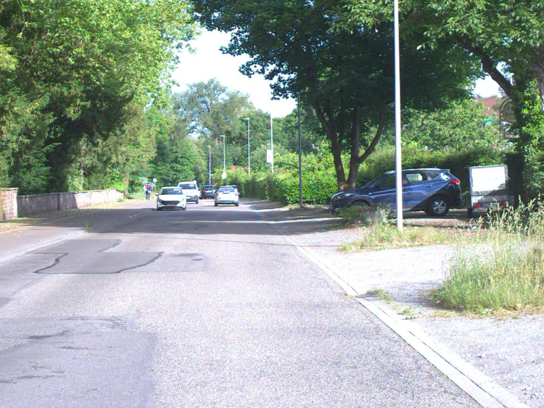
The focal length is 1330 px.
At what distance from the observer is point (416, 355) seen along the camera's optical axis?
11605 millimetres

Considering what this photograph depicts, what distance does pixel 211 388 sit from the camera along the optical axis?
970cm

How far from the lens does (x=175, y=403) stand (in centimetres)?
909

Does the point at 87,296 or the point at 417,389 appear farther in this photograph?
the point at 87,296

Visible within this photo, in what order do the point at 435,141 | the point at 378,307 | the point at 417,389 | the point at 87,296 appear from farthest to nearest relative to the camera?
the point at 435,141, the point at 87,296, the point at 378,307, the point at 417,389

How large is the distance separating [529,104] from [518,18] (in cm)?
1308

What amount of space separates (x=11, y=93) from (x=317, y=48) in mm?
13479

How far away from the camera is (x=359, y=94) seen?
54092 mm

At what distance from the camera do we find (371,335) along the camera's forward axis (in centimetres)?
1300

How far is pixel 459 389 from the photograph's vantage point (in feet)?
32.0

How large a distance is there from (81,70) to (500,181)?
1219 inches

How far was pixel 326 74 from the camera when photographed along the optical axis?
58101mm

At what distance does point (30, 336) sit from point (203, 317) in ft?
7.91

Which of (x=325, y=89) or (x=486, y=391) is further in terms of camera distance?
(x=325, y=89)

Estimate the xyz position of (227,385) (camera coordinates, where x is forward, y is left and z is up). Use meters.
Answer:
(9.80, 0.33, -1.33)

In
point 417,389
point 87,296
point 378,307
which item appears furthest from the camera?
point 87,296

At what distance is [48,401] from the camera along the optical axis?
902 centimetres

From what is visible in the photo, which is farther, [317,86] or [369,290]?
[317,86]

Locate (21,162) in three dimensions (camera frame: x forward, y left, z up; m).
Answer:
(58.22, 11.04, 1.83)

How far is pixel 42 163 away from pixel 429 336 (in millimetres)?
54953

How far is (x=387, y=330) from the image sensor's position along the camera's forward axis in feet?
44.1

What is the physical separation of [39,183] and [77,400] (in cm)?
5733

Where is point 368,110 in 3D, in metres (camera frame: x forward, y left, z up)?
(57.77, -4.18, 4.03)
